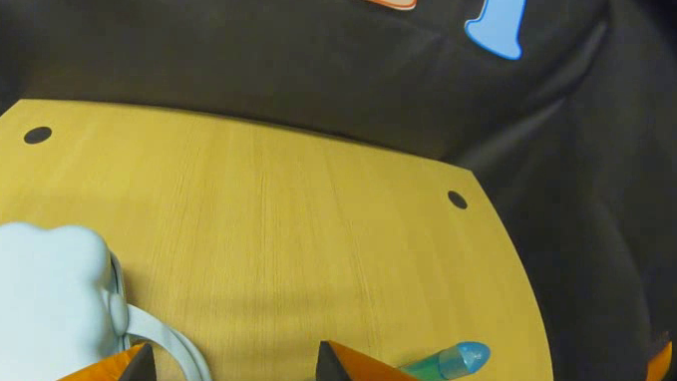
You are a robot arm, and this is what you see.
I need to know if the yellow wood-grain laminate table located at 261,231 is closer than 100 cm to the camera. Write 1 for yes and 0 for no. 1
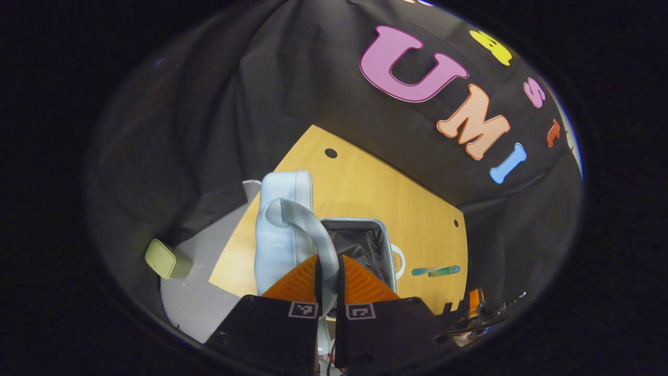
I need to know if the counter located at 376,192 is closer than 100 cm to the camera. Write 1 for yes and 0 for no. 1
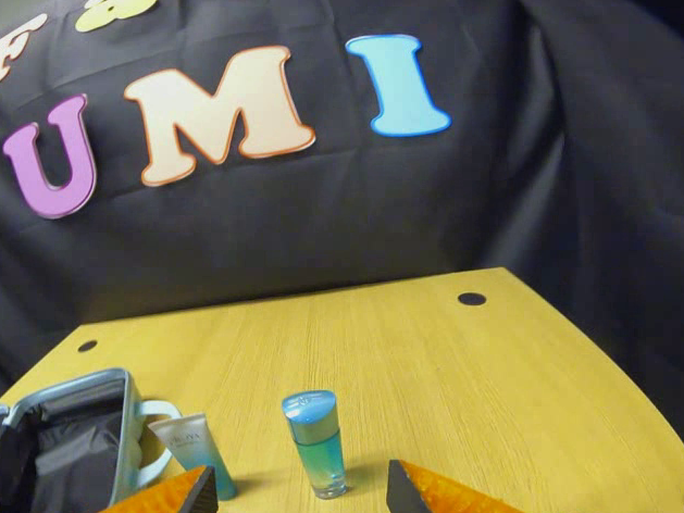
I need to know if the upright bottle located at 316,443 is closer than 41 cm to the camera. Write 1 for yes and 0 for no. 1
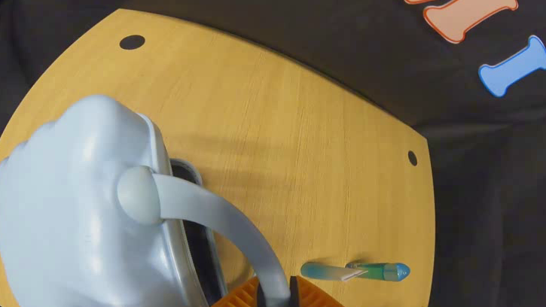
I need to know if the surface at 408,174 is closer than 26 cm to the camera. Write 1 for yes and 0 for no. 0
